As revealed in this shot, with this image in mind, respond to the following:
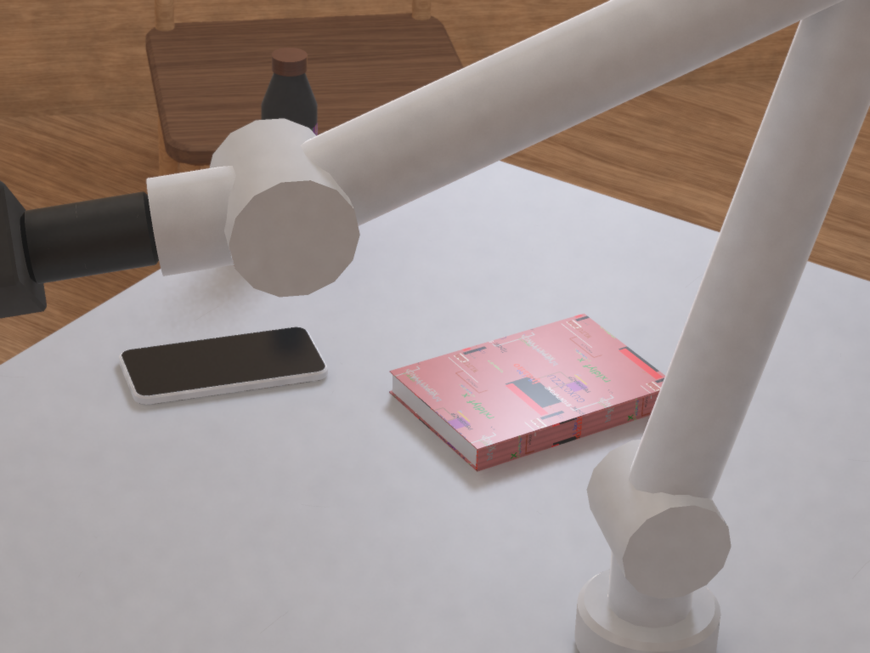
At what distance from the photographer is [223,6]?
418.7 centimetres

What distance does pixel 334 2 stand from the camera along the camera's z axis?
422.2 centimetres

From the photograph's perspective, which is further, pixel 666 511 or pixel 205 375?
pixel 205 375

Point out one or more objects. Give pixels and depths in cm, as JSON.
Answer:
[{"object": "book", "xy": [528, 390], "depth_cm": 177.9}]

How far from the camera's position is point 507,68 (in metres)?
1.28

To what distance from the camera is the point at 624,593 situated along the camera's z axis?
4.932ft

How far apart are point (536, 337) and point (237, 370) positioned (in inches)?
9.26

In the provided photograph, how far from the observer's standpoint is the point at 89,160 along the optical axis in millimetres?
4084

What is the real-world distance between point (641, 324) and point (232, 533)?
434 millimetres

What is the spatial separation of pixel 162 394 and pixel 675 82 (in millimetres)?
2779

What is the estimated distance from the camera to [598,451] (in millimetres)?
1745

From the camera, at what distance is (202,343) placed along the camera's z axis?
1.84 metres

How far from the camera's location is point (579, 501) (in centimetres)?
168.9

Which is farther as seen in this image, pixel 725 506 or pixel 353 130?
pixel 725 506

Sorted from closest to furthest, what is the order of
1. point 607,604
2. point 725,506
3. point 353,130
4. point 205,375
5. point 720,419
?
point 353,130
point 720,419
point 607,604
point 725,506
point 205,375

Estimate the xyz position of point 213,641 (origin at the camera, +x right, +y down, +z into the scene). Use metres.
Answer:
(-0.144, 0.205, 1.536)

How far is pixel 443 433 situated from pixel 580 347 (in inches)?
5.93

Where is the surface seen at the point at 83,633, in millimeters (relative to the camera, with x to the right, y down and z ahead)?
(-229, 200, 1539)
